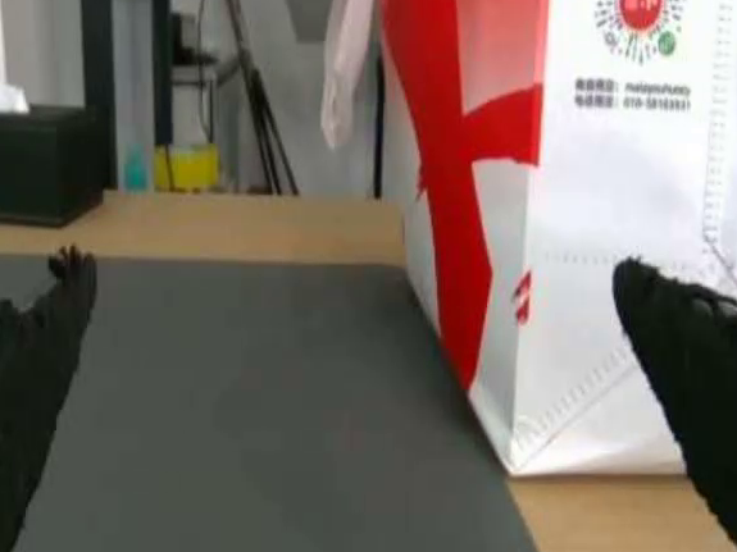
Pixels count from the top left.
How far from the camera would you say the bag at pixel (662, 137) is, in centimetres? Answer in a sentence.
From the lens, the bag at pixel (662, 137) is about 33.7 centimetres away.
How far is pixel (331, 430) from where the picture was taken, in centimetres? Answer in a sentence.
Pixel (331, 430) lies at roughly 39.6 centimetres from the camera.
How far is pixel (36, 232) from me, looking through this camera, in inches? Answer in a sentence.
From the lens, pixel (36, 232) is about 26.2 inches away.
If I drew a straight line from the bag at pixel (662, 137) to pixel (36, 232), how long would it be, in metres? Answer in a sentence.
Measured in 3D, the distance from the bag at pixel (662, 137) to pixel (36, 232) is 0.615 metres.
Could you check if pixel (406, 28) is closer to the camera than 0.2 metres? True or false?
False.
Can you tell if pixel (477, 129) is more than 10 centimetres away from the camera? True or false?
True.
